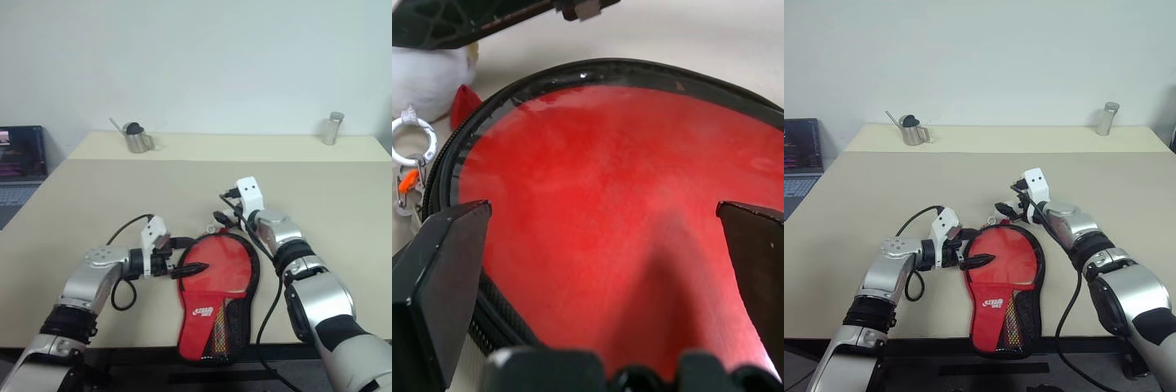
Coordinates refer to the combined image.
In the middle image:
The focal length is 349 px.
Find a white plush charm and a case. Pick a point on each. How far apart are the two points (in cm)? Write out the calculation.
White plush charm: at (418, 80), depth ≈ 15.3 cm
Case: at (648, 208), depth ≈ 13.2 cm
Offset in the image plane ≈ 11.2 cm
Depth offset = 15.3 - 13.2 = 2.1 cm
Straight-line distance = √(offset in the image plane² + depth offset²) = √(11.2² + 2.1²) = 11.4 cm
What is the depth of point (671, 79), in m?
0.180
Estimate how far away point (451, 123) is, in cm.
16.6
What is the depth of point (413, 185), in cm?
14.1
